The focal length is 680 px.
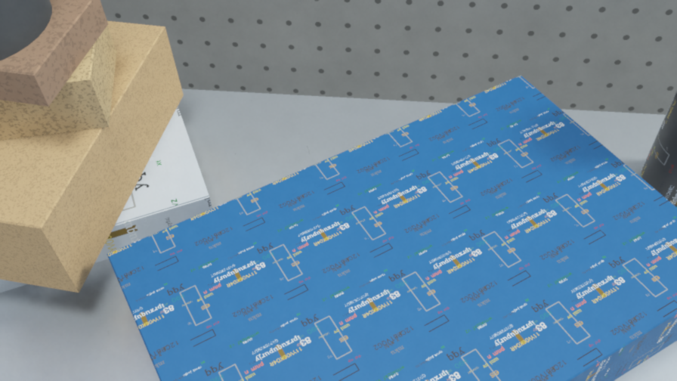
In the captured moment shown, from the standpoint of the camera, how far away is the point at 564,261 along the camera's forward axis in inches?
15.76

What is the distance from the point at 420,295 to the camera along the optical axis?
38.8 centimetres

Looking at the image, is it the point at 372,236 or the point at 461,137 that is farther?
the point at 461,137

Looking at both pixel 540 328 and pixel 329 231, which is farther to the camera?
pixel 329 231

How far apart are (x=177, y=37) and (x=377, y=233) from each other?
39.0 centimetres

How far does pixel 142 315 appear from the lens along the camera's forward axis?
38.6 centimetres

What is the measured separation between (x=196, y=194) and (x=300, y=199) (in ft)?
0.273

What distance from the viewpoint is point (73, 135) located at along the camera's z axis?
1.384 ft

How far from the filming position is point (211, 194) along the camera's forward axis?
518 mm

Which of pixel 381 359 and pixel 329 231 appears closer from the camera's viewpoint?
pixel 381 359

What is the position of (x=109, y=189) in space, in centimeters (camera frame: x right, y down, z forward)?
(-14.9, -0.1, 44.5)

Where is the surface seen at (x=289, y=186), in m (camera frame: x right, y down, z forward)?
(-0.032, -0.003, 0.446)

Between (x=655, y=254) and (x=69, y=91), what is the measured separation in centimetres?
35.8

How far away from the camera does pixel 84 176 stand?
412 millimetres

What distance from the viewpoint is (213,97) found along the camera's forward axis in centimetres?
59.0

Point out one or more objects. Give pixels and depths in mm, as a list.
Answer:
- box (85, 169): 413 mm

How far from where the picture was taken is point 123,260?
41.1 cm

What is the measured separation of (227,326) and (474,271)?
0.476 ft
